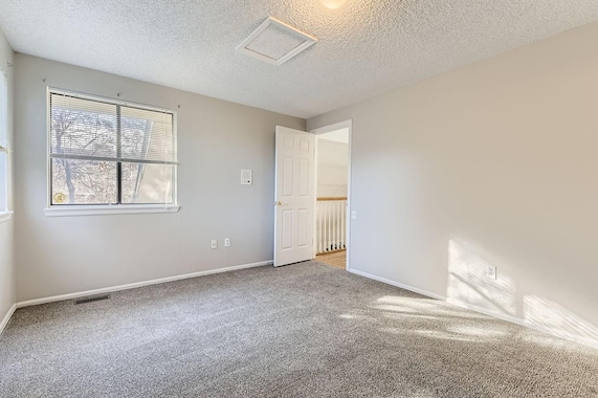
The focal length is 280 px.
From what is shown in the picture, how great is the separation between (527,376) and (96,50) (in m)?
4.21

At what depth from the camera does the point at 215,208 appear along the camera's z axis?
3836 mm

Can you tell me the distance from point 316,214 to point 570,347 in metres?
3.66

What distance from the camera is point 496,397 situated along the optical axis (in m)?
1.59

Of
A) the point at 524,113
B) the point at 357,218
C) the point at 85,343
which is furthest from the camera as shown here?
the point at 357,218

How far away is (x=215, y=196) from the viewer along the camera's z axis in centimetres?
383

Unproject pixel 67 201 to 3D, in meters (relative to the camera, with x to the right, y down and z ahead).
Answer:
(-2.45, 0.03, 2.83)

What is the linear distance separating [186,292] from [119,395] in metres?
1.60

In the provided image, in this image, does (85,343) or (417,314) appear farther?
(417,314)

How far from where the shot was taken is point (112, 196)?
308 centimetres

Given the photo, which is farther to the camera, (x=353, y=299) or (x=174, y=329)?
(x=353, y=299)

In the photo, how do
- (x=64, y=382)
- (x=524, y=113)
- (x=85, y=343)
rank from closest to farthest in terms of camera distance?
1. (x=64, y=382)
2. (x=85, y=343)
3. (x=524, y=113)

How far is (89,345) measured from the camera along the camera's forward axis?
6.57 ft

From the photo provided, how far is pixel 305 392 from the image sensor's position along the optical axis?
1.58 meters

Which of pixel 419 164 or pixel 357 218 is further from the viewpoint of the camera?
pixel 357 218

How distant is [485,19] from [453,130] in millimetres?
1086

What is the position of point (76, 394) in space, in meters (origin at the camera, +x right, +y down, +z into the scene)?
(-1.25, 1.10, 1.51)

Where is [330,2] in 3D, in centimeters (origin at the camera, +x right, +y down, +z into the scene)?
(20, -127, 178)

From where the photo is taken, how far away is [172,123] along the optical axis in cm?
345

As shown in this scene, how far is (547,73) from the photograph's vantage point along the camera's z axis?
238 centimetres

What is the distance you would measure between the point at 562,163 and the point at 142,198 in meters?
4.15

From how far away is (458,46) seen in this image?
8.10 feet

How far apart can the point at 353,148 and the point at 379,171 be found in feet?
1.83
